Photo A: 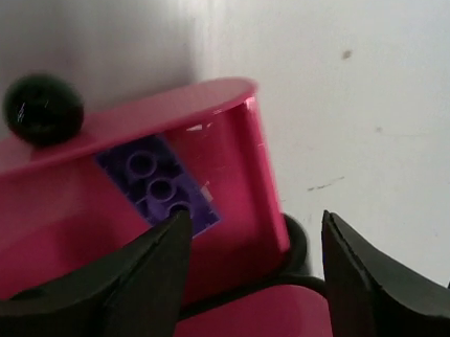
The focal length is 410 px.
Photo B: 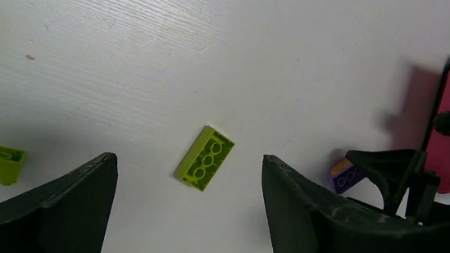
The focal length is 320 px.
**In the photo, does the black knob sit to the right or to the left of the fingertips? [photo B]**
right

